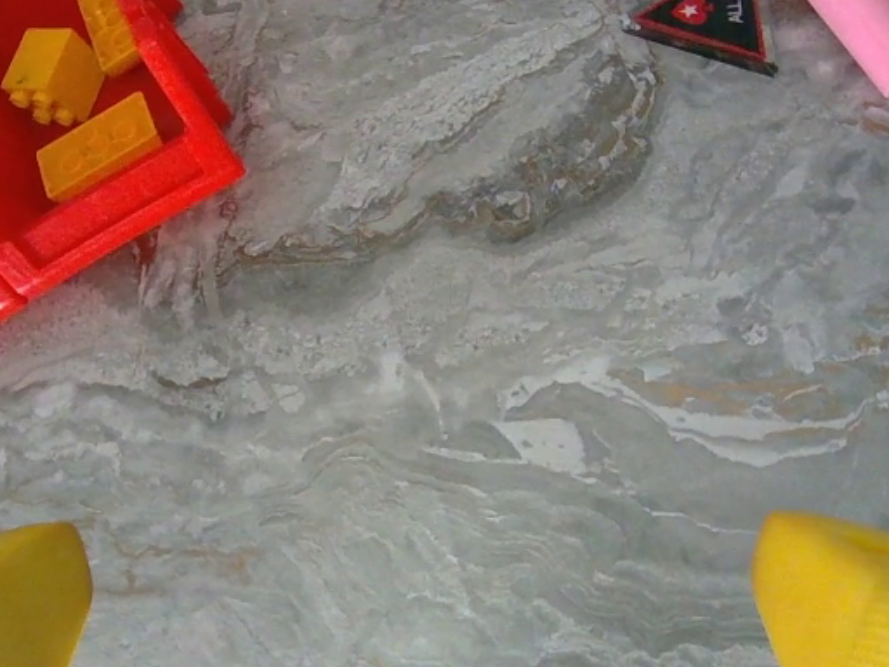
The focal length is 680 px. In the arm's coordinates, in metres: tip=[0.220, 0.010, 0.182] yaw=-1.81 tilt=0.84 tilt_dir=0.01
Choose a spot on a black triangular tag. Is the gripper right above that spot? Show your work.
Black triangular tag: at (711, 9)
Going straight down, the gripper lands at: (547, 552)
Offset right in the image: about 0.090 m
Offset up in the image: about 0.218 m
Image right, in the arm's axes = (cos(yaw), sin(yaw)) = (cos(-1.81), sin(-1.81)) = (-0.237, -0.972)
Image up, in the arm's axes = (-sin(yaw), cos(yaw)) = (0.972, -0.237)
Move = offset right * image right + offset up * image up = 0.090 * (-0.237, -0.972) + 0.218 * (0.972, -0.237) = (0.191, -0.139) m
Target = tip + move = (0.220, 0.010) + (0.191, -0.139) = (0.411, -0.129) m
Length of the move = sqrt(0.191^2 + (-0.139)^2) = 0.236 m
Lined up (within 0.02 m)? 0.236 >= 0.02, so no
